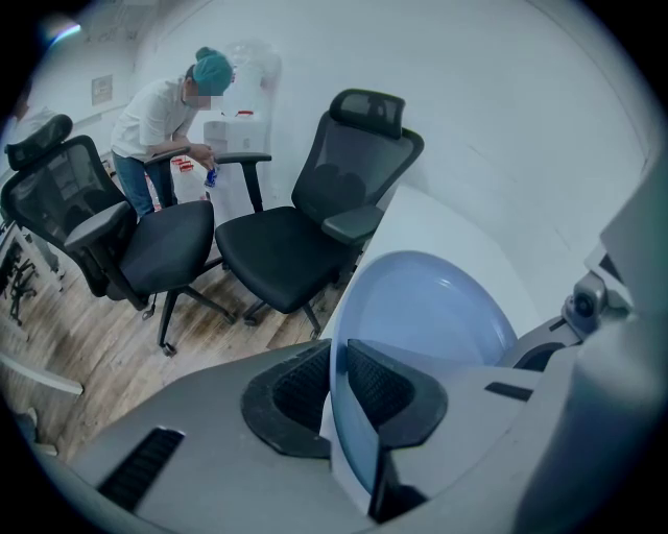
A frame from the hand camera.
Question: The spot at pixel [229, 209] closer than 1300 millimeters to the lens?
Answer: Yep

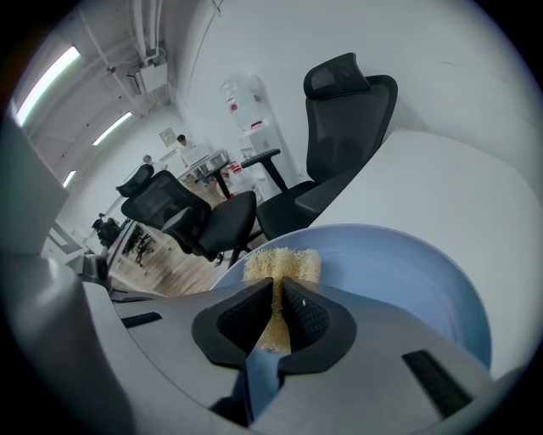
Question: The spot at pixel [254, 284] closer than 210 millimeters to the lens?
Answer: Yep

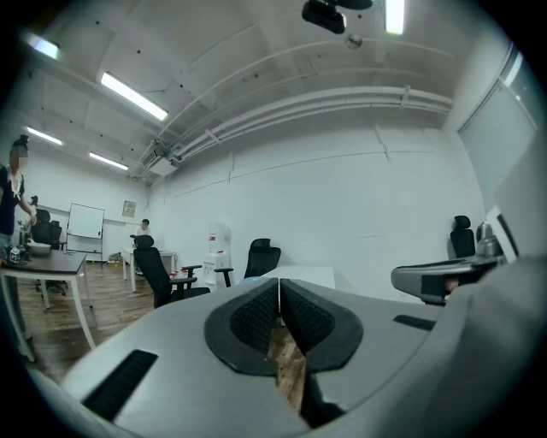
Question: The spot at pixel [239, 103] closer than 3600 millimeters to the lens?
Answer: Yep

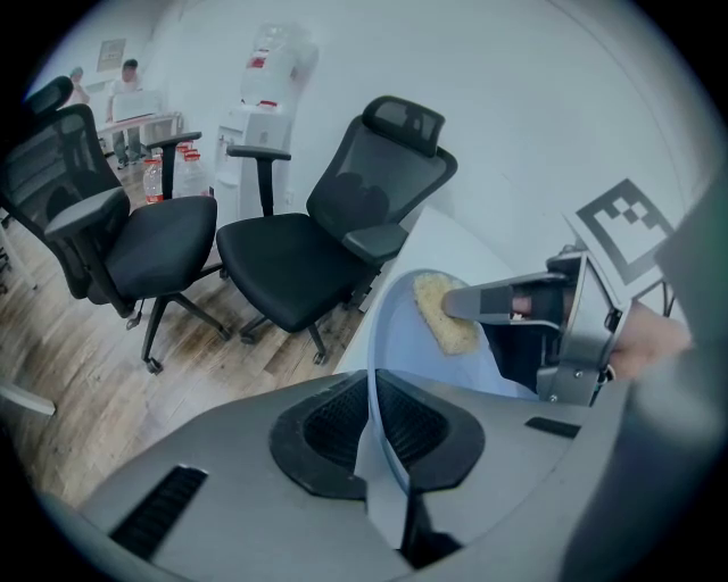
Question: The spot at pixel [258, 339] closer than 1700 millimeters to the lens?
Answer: Yep

